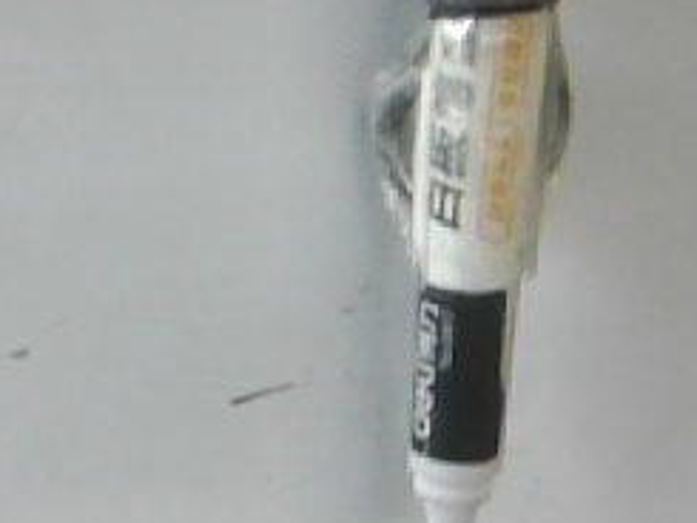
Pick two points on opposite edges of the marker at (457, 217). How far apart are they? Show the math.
Actual size ≈ 1.9 cm
Edges: (412, 215), (540, 223)
Apparent size = sqrt((540 - 412)^2 + (223 - 215)^2) = 128 px
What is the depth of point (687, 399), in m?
0.243
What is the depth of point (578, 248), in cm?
23.1
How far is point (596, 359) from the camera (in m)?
0.240
